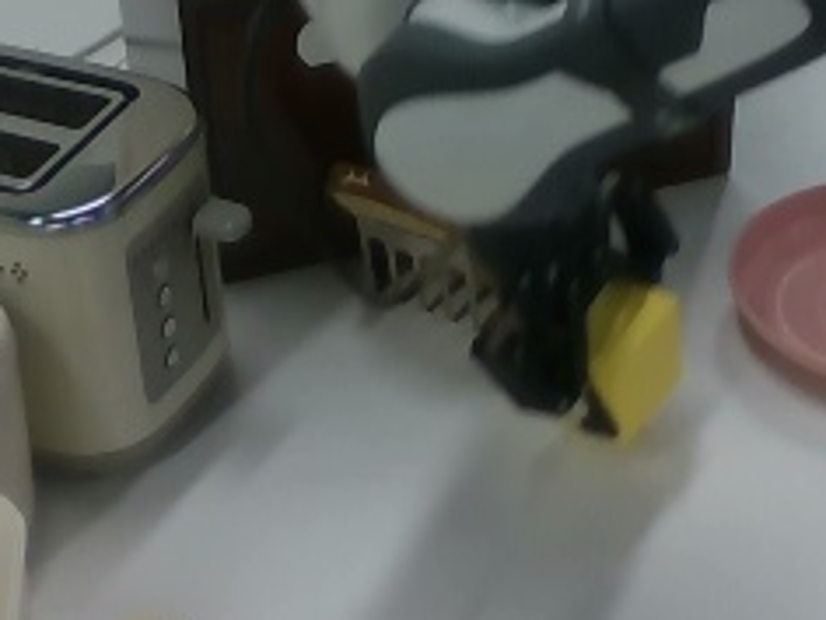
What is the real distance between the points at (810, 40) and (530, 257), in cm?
30.4
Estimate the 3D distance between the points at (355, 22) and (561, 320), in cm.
21.4
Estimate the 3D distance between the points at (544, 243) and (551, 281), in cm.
3.8
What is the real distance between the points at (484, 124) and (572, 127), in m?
0.036
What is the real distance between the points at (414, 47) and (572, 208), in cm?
20.6
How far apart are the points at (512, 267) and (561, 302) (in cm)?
4.2
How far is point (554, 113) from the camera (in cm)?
83.3
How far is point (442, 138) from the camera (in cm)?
86.0
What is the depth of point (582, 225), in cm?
104.9
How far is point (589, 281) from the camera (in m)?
1.095
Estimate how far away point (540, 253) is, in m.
1.047
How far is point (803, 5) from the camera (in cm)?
75.7
